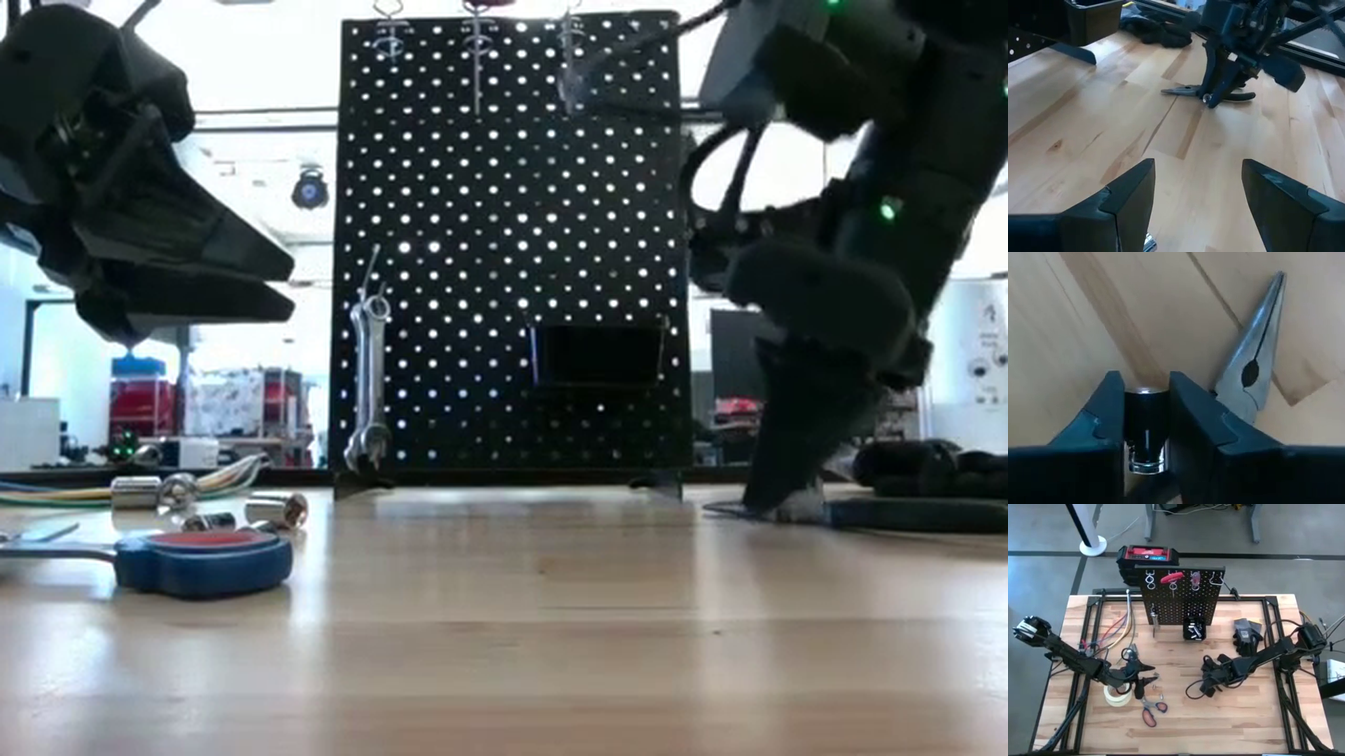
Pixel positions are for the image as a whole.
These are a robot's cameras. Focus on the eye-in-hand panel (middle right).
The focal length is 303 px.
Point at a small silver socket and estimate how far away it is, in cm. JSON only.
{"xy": [1144, 418], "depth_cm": 9.6}
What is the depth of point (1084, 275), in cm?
12.3
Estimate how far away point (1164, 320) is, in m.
0.121
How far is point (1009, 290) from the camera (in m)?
0.123
